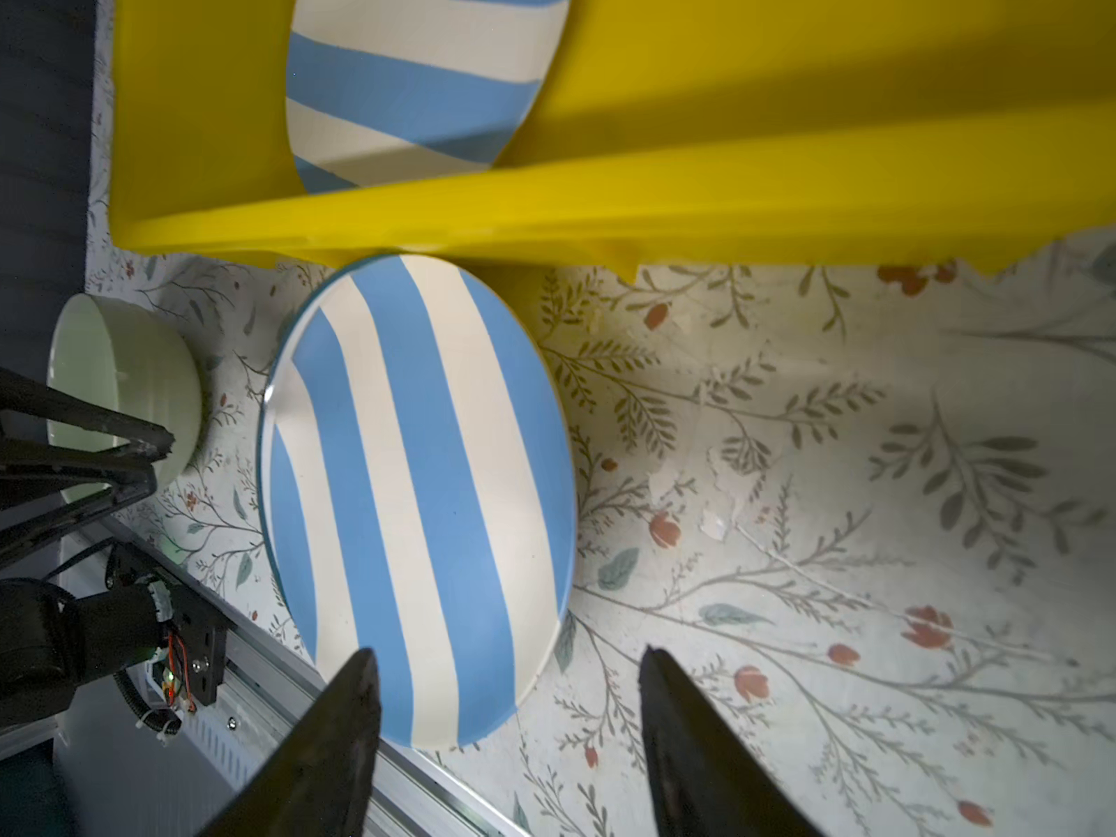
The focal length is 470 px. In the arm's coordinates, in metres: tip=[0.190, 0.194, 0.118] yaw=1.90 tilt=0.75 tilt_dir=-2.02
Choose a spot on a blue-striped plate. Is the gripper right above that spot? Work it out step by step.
Blue-striped plate: pixel (413, 446)
Going straight down, the gripper lands at: (661, 551)
Gap right in the image ~ -0.100 m
Gap up in the image ~ 0.038 m
Image right, in the arm's axes = (cos(yaw), sin(yaw)) = (cos(1.90), sin(1.90)) = (-0.323, 0.946)
Image up, in the arm's axes = (-sin(yaw), cos(yaw)) = (-0.946, -0.323)
Move = gap right * image right + gap up * image up = -0.100 * (-0.323, 0.946) + 0.038 * (-0.946, -0.323) = (-0.004, -0.107) m
New position = tip + move = (0.190, 0.194) + (-0.004, -0.107) = (0.186, 0.087) m
Length of the move = sqrt((-0.004)**2 + (-0.107)**2) = 0.107 m
Lined up (within 0.02 m)? 0.107 >= 0.02, so no
